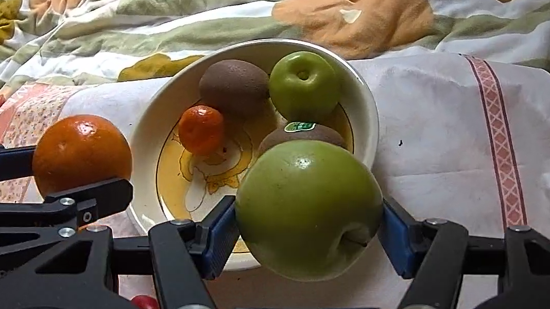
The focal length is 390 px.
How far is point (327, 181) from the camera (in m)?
0.114
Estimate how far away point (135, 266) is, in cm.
8.6
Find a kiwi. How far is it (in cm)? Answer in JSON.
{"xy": [232, 85], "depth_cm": 30.1}
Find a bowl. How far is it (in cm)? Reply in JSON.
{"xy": [175, 183], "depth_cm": 29.4}
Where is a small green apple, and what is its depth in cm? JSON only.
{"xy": [309, 206], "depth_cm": 11.0}
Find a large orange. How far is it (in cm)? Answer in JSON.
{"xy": [81, 150], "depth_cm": 17.6}
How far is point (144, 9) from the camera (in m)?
0.821
